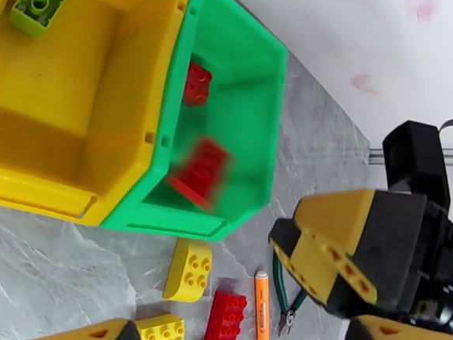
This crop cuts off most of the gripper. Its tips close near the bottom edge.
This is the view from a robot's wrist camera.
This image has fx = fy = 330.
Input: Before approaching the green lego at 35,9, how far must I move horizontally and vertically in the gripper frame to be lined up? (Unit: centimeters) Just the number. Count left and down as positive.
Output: [13.7, -10.6]
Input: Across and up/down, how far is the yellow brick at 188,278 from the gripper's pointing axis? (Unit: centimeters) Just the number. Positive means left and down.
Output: [5.1, 12.4]
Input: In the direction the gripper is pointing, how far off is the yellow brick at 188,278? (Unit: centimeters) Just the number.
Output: 14.3
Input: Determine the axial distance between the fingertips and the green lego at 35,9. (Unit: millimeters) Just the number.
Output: 131
